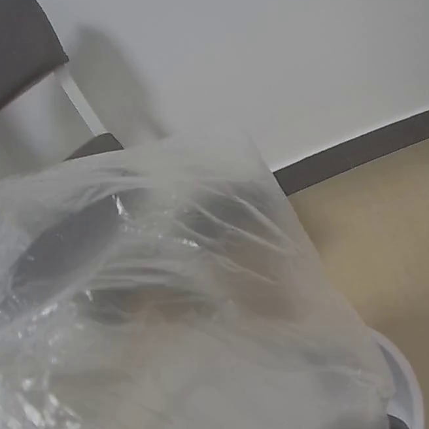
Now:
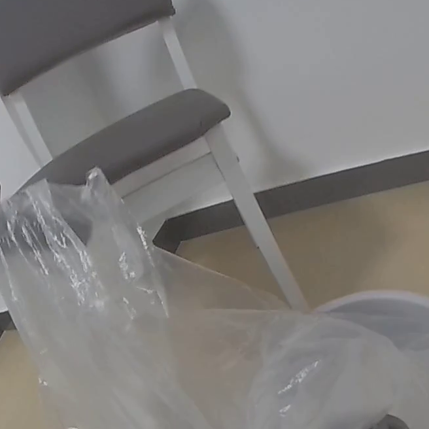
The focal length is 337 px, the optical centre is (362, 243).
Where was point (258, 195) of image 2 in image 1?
[182, 217]
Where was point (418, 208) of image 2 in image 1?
[343, 200]
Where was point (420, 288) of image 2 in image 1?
[355, 282]
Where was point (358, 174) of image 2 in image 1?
[281, 175]
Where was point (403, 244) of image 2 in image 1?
[334, 240]
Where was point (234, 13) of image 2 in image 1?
[128, 42]
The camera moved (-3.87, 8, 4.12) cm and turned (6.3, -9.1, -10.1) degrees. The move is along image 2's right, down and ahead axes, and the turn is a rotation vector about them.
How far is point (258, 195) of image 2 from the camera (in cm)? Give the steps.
Match in image 1: (182, 217)
Lens distortion: too large to triangulate
Depth: about 93.8 cm
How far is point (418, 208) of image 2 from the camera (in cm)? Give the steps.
Match in image 1: (343, 200)
Lens distortion: small
With the camera's turn undone = (343, 200) rotated by (-6.3, 9.1, 10.1) degrees = (401, 239)
Parallax in y = 239 - 208 = 31 px
Pixels from centre = 239 - 243 = -4 px
Depth = (focal length * move down - pixels from centre * move ahead) / parallax = (337 * 8 - (-4) * 4.12) / 31 = (2696 - (-16.48)) / 31 = 2712.48 / 31 = 87.5 cm
